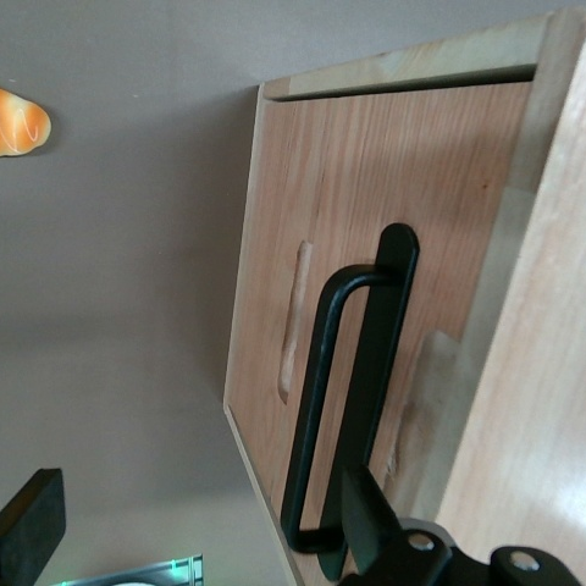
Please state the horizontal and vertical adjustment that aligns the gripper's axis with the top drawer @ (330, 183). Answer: right 7.1 centimeters / up 10.1 centimeters
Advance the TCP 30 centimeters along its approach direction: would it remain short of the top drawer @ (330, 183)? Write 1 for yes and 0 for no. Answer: 0
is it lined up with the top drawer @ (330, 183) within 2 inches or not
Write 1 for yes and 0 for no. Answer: 0
